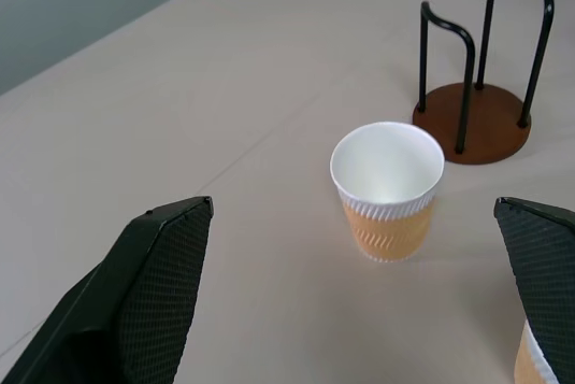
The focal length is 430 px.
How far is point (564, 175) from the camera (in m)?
0.34
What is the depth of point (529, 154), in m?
0.36
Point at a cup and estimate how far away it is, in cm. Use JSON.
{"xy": [387, 165], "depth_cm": 30.7}
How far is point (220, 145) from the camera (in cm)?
44.3
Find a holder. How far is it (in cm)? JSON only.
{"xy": [492, 128], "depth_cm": 37.9}
